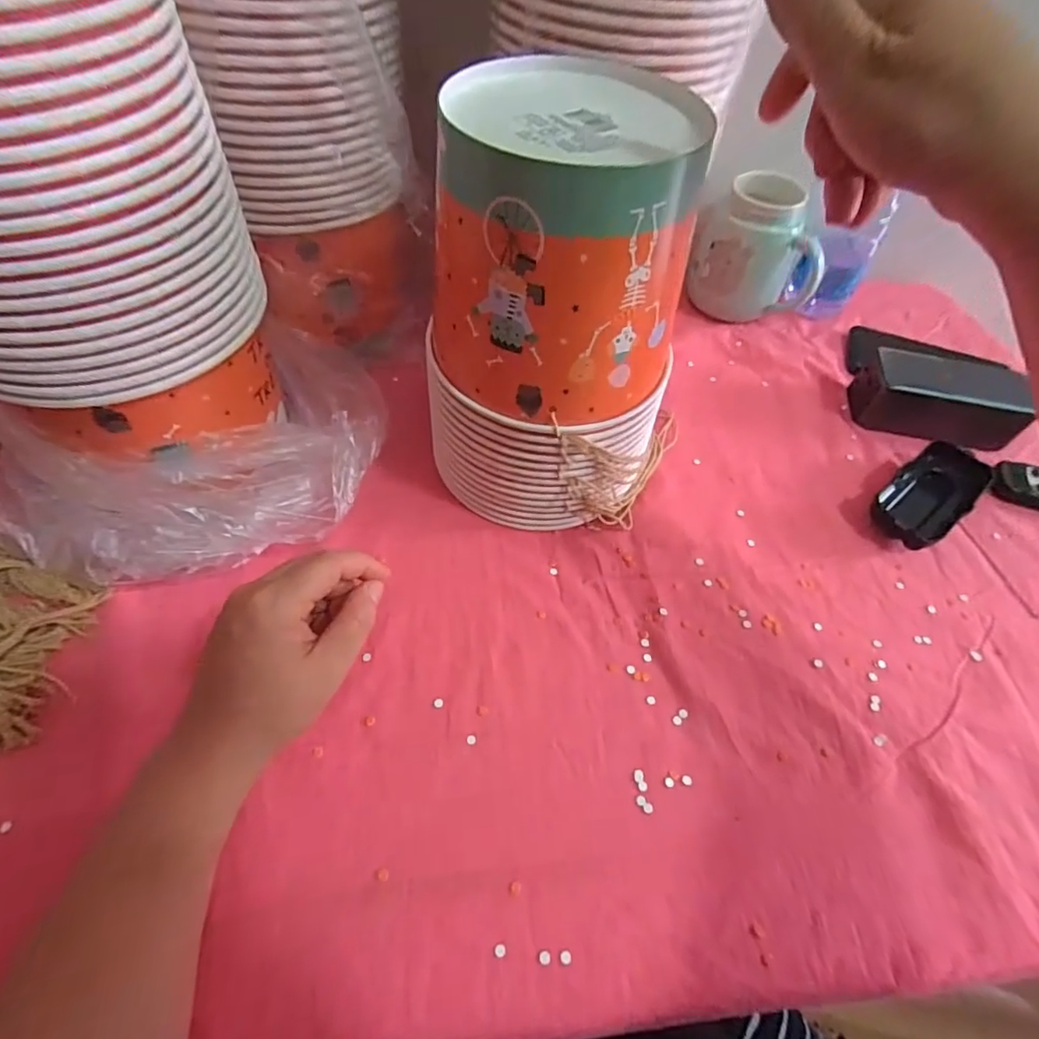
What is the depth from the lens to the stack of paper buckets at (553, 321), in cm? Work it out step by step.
Edges: (580, 56), (559, 531)
Real span across the view ≈ 30.2 cm
Apparent span = √((580 - 559)² + (531 - 56)²) = 475 px
Focal length ≈ 560 px
Depth = focal length × real span / apparent span = 560 × 30.2 / 475 = 35.6 cm
